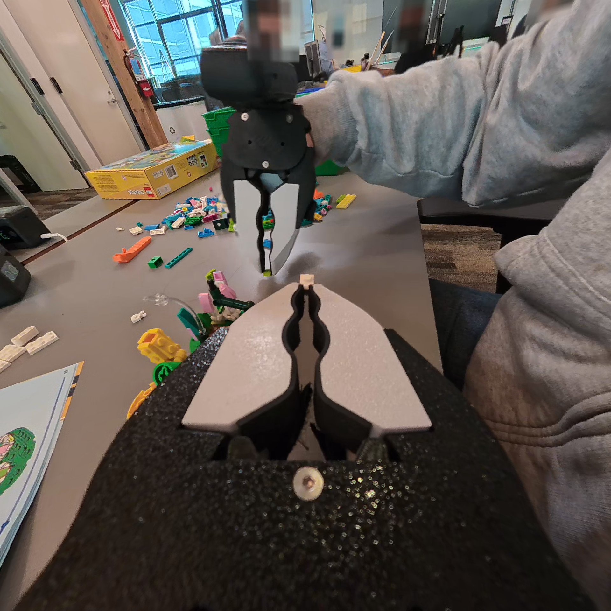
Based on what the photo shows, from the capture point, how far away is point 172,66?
14.177ft

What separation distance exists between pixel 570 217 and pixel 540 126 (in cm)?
13.0

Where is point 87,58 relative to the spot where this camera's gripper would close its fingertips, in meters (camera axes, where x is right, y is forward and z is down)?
(-3.036, 3.429, -3.439)

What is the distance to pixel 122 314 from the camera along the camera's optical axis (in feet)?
0.916

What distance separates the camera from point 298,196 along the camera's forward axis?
0.246m

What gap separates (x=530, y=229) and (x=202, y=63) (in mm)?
435

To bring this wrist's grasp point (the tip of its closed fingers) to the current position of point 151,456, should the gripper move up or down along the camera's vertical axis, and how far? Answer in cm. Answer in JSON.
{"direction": "down", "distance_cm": 4.3}

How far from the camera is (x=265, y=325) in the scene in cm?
9.7

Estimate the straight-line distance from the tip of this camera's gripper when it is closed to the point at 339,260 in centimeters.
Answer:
17.4

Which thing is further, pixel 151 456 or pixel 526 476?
pixel 526 476

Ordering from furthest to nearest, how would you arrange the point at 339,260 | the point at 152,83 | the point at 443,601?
the point at 152,83, the point at 339,260, the point at 443,601

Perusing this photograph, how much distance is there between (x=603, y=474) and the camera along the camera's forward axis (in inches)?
4.96

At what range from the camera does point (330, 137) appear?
0.919 ft

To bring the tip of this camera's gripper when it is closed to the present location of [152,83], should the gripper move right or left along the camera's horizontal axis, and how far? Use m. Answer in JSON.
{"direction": "left", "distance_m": 2.560}

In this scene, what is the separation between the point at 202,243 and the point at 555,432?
421 millimetres

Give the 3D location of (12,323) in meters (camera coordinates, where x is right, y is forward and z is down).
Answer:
(-0.334, 0.292, 0.020)

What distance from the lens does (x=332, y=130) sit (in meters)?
0.277

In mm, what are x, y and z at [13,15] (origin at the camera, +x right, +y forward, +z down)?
(-3248, 2848, -3227)

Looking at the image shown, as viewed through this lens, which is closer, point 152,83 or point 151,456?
point 151,456

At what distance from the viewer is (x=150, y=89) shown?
2.889 metres

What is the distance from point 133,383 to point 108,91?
18.657 ft

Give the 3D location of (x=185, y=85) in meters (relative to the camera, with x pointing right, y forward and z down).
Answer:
(-2.049, 4.385, -3.758)

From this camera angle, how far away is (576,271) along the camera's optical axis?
15.8 cm

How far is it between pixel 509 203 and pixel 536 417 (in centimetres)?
25.7

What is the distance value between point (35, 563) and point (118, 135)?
5593mm

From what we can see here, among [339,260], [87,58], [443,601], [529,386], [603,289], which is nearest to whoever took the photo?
[443,601]

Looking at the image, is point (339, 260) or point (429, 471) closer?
point (429, 471)
